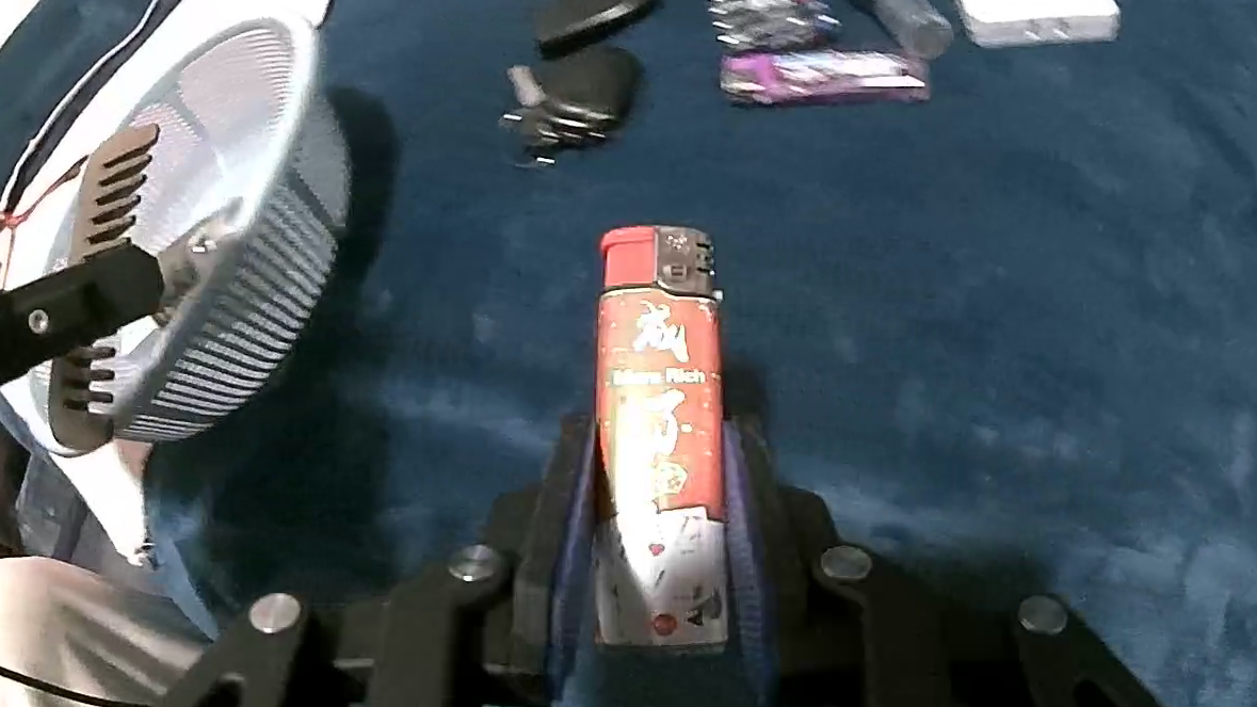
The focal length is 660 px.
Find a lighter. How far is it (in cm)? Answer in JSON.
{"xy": [661, 414], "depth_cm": 12.0}
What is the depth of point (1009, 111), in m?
0.21
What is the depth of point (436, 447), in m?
0.22
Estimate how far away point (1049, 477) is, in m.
0.15
